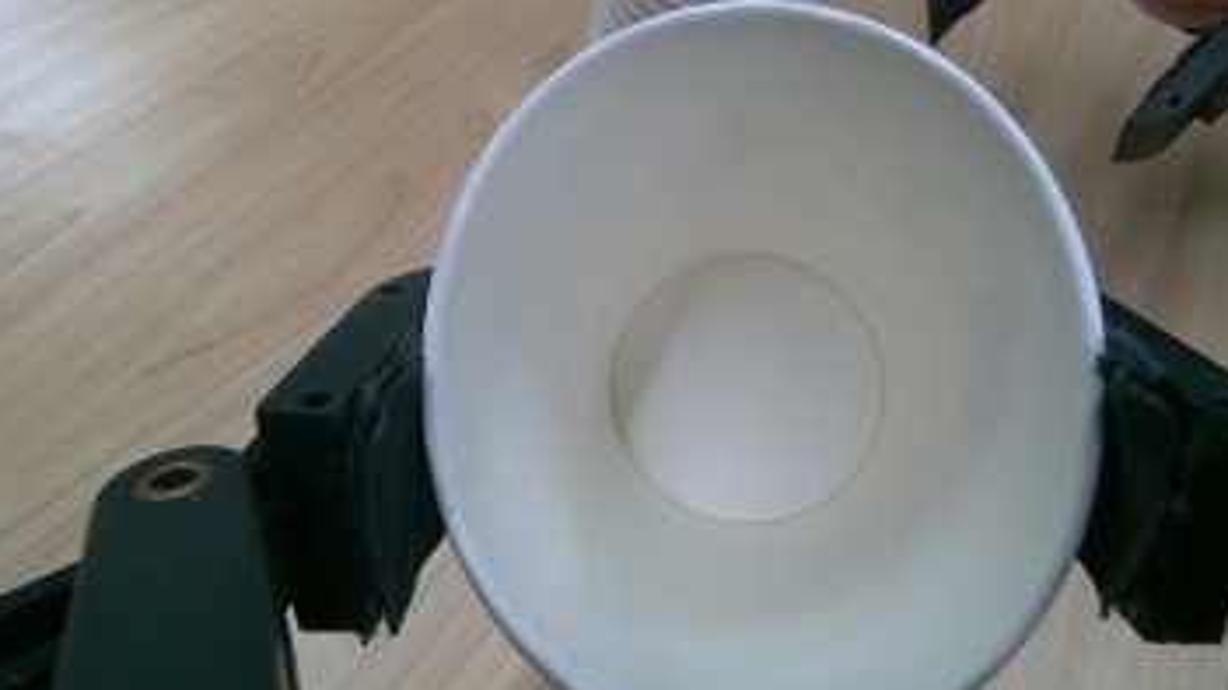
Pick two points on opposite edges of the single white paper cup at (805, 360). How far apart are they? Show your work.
Real size ≈ 7.1 cm
Edge pixels: (428, 360), (1093, 360)
Size in the image = 1093 - 428 = 665 px
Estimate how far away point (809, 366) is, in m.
0.13
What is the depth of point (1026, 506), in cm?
8.3
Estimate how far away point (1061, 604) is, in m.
0.23
